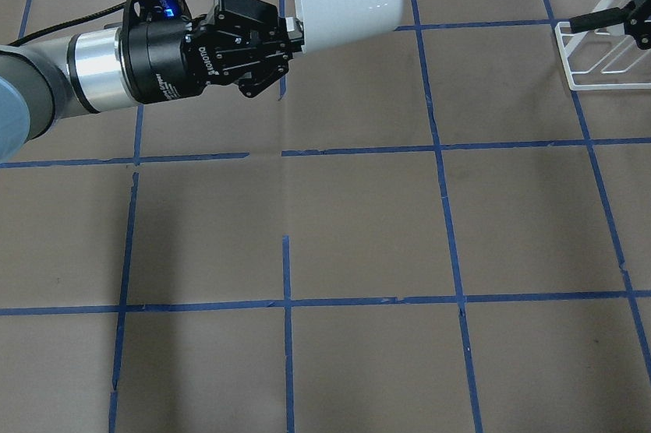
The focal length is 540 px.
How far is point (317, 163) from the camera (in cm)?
87.1
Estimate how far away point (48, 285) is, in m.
0.811
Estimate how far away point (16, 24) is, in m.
1.032
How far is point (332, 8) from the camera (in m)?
0.432
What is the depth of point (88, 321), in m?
0.794
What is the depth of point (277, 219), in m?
0.837
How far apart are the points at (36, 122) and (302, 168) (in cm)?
49.2
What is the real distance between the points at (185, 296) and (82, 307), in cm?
15.2
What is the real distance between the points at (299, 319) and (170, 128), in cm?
37.8
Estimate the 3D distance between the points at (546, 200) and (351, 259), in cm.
31.4
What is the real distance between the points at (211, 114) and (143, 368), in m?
0.408
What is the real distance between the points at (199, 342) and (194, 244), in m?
0.144
